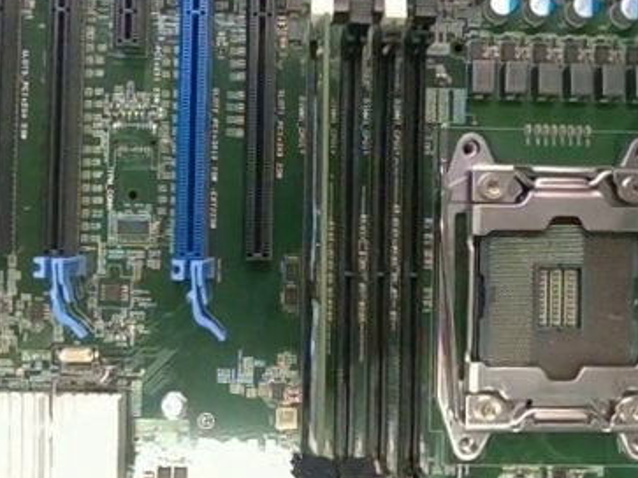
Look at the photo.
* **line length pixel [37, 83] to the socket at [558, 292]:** 0.180 m
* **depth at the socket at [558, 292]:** 0.224 m
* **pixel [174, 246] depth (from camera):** 0.212 m
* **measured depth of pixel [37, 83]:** 0.218 m
